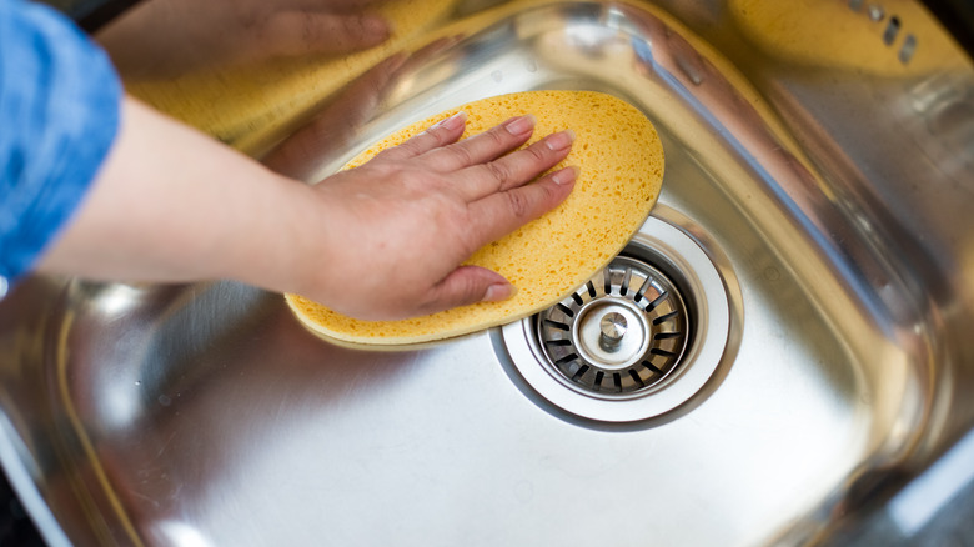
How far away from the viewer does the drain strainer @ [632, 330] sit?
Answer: 52.1 cm.
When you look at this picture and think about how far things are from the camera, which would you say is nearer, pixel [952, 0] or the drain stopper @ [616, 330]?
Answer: Pixel [952, 0].
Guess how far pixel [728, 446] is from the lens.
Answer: 47.7 cm.
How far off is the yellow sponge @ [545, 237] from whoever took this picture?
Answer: 51.6 cm.
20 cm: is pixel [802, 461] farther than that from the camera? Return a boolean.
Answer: True
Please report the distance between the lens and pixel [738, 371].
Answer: 48.8 cm.
